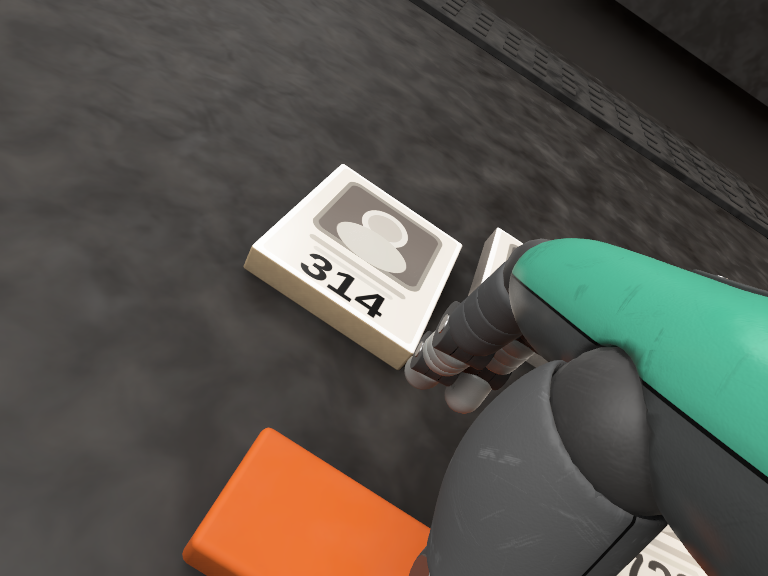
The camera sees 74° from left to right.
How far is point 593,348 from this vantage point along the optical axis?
104 mm

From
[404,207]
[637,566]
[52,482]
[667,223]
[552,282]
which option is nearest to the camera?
[552,282]

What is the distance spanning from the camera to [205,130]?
0.398 m

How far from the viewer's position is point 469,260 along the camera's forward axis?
1.482 ft

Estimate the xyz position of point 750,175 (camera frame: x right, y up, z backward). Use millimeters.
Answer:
(1160, 356, -1617)

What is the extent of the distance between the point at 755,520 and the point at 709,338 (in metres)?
0.027

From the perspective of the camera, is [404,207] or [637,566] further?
[404,207]

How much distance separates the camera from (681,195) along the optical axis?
0.896 metres

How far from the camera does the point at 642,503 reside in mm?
86

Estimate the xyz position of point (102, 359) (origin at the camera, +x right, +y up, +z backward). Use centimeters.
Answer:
(-13.6, -3.5, -24.7)

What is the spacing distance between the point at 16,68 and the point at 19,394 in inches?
9.83

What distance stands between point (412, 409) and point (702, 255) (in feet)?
2.070

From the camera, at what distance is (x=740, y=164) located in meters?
1.606

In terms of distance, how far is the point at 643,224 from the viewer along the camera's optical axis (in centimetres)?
71.4

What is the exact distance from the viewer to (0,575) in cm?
18.2

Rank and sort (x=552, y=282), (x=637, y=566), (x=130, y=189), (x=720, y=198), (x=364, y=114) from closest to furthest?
(x=552, y=282), (x=637, y=566), (x=130, y=189), (x=364, y=114), (x=720, y=198)

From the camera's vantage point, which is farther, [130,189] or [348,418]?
[130,189]

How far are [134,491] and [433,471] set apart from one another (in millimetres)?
156

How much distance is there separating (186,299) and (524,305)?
21.7 cm

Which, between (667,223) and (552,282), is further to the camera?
(667,223)

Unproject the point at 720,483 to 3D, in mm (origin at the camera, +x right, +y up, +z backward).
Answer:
(45, -26, -68)

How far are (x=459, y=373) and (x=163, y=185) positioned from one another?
23.7 cm

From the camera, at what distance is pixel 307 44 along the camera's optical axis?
0.586m
